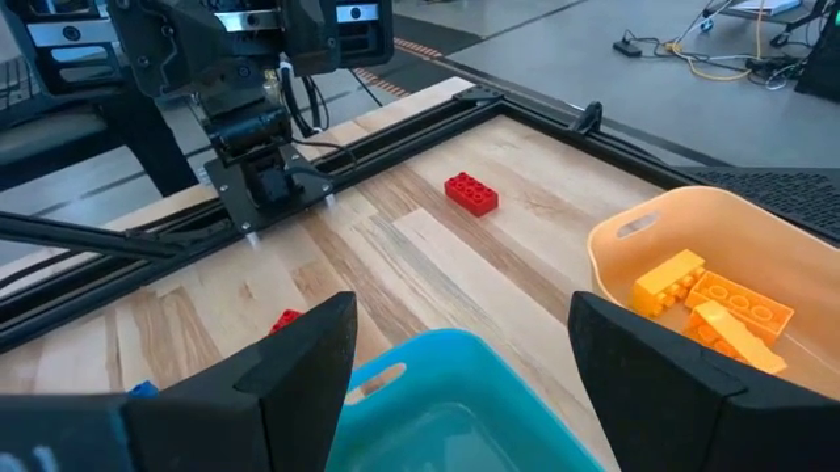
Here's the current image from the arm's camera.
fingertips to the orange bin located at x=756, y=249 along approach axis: 22.4 centimeters
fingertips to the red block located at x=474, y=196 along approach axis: 38.2 centimeters
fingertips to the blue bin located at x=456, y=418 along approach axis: 15.5 centimeters
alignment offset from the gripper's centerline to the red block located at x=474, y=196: 4.5 centimeters right / 7.2 centimeters down
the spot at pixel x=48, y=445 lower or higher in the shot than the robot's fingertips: lower
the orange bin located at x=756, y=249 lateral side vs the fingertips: right
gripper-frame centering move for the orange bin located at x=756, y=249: 25.9 centimeters right / 7.5 centimeters down
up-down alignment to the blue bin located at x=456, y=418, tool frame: 18.4 centimeters down
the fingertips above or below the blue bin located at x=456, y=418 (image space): above
